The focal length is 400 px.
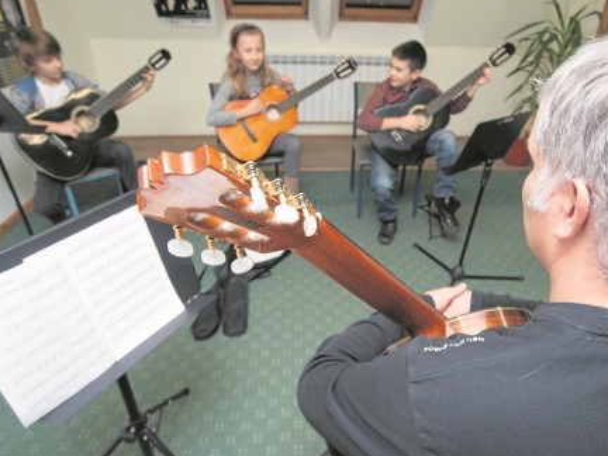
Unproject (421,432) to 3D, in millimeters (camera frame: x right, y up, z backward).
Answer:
(151, -261, -494)

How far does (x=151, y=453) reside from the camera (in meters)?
1.49

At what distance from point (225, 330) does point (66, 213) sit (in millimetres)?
1552

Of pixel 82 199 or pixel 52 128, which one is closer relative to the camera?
pixel 52 128

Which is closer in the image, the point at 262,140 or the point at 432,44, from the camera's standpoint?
the point at 262,140

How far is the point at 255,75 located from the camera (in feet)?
9.51

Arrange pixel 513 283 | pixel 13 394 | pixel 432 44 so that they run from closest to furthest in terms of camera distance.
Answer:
1. pixel 13 394
2. pixel 513 283
3. pixel 432 44

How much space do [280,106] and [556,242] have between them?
2.48 meters

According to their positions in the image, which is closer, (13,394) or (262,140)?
(13,394)

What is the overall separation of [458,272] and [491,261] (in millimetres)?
441

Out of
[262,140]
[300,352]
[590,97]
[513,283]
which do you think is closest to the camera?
[590,97]

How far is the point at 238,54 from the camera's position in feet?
9.10

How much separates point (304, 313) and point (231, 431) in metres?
0.71

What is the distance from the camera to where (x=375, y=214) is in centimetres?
307

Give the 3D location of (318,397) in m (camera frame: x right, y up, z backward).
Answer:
(0.03, -0.29, -0.69)

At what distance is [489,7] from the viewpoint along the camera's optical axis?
11.8 feet

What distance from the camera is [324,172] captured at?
368cm

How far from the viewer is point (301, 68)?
405cm

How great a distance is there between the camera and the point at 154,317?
1187mm

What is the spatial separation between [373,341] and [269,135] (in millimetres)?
2187

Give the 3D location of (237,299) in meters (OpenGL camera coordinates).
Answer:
(-0.35, -0.39, -2.23)

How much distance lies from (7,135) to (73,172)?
0.74 metres

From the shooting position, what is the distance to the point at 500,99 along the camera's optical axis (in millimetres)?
4297
